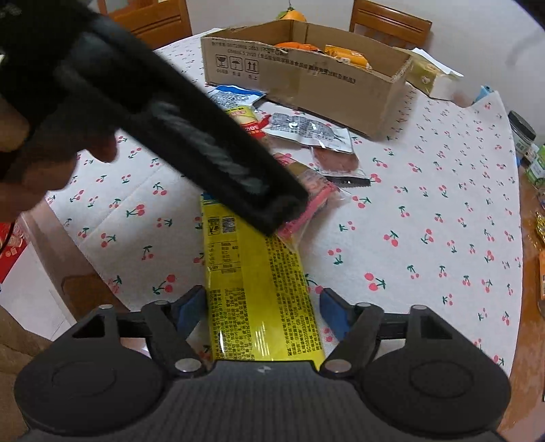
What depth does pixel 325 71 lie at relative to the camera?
0.712 ft

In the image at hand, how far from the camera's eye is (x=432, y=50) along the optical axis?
76.1cm

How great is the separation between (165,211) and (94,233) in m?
0.069

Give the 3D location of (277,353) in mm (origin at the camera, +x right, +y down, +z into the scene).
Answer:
(7, 61, 119)

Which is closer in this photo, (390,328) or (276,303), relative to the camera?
(390,328)

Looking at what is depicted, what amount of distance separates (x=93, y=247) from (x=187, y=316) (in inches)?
5.25

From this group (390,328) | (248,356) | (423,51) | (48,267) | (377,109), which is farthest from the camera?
(423,51)

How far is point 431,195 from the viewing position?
0.700 feet

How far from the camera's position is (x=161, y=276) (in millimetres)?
166

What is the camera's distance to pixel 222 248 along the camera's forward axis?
150 mm

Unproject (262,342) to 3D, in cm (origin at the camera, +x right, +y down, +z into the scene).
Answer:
(-0.1, 5.5, 12.1)

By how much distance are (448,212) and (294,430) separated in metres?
0.251

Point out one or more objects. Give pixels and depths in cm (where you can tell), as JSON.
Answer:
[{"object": "long yellow pack", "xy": [252, 278], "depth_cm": 13.8}, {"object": "red pack", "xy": [313, 197]}]

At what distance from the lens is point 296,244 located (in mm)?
161

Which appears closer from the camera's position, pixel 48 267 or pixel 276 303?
pixel 276 303

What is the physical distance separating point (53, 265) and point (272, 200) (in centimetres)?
20.7

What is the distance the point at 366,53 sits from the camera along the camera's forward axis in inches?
13.78

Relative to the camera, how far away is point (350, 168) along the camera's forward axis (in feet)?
0.739
